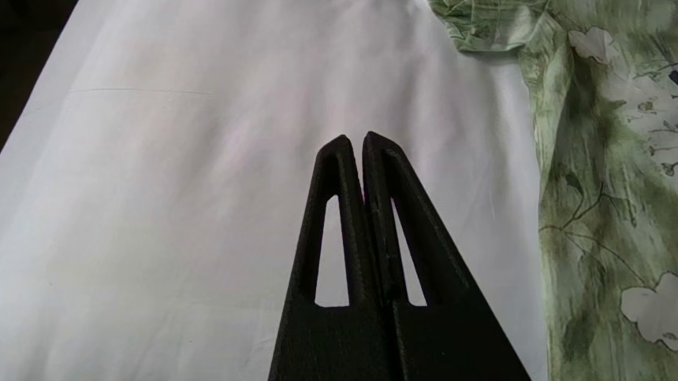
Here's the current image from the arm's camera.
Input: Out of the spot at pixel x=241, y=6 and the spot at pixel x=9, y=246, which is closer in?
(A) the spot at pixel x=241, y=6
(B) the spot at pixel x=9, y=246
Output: B
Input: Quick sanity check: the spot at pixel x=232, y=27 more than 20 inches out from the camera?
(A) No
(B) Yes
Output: A
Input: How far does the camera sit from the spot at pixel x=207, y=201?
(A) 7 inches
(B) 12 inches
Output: B
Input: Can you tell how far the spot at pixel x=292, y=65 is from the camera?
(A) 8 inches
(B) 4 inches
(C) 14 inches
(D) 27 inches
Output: C
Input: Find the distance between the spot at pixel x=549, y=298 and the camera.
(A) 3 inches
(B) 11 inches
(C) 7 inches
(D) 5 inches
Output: B
